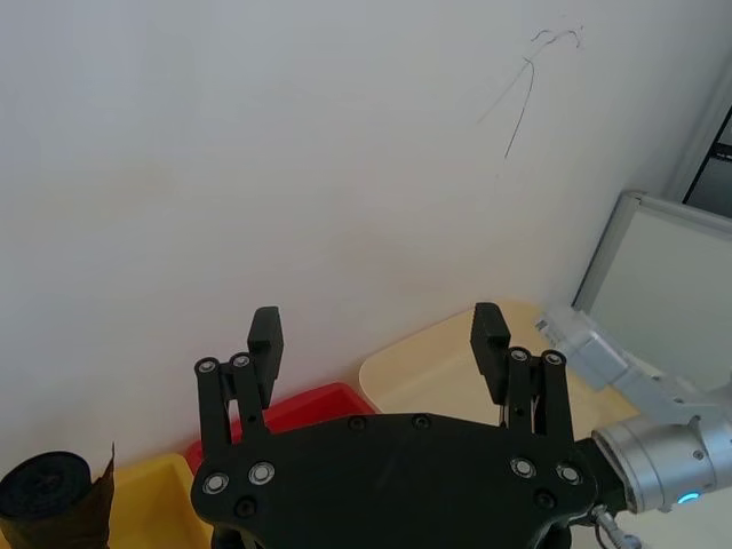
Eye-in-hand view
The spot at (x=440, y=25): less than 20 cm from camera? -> No
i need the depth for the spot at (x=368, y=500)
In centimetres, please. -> Maybe 9.6 cm.
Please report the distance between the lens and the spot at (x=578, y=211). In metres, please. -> It's roughly 0.740 m from the lens.
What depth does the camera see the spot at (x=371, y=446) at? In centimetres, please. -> I'd estimate 10.7 cm.
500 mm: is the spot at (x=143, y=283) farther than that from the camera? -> No
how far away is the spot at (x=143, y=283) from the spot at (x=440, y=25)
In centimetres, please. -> I get 33.1 cm.
